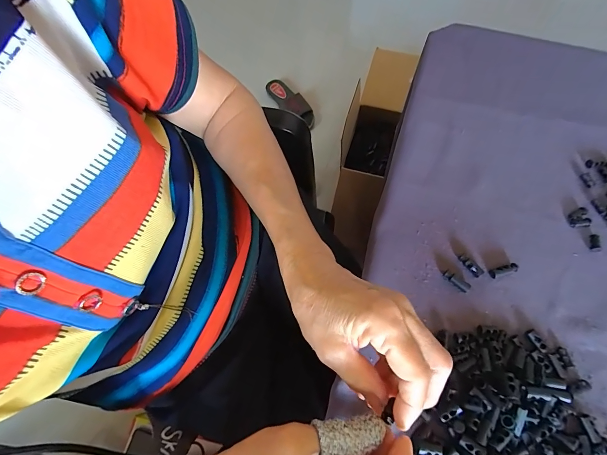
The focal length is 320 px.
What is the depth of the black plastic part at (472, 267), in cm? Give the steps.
Edges: (460, 254), (480, 275)
True size ≈ 2.8 cm
Size in the image = √((480 - 460)² + (275 - 254)²) = 29 px
Distance = focal length · true size / size in the image = 320 · 2.8 / 29 = 30.9 cm
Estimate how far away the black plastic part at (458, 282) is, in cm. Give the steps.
Edges: (442, 270), (468, 290)
True size ≈ 3.0 cm
Size in the image = √((468 - 442)² + (290 - 270)²) = 33 px
Distance = focal length · true size / size in the image = 320 · 3.0 / 33 = 29.1 cm
